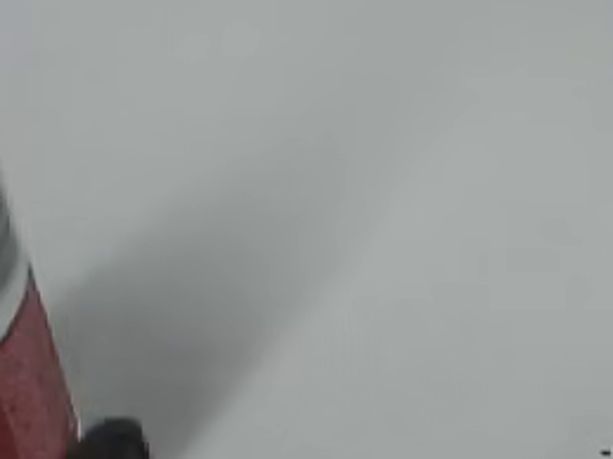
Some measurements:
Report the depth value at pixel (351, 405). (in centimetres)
31.9 centimetres.
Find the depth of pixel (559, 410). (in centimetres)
31.4 centimetres.
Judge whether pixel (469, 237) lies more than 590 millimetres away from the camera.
No.
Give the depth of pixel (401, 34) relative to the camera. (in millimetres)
443 millimetres.
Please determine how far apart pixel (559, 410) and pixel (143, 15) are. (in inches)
9.3 inches.
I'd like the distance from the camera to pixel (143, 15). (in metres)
0.457 metres.
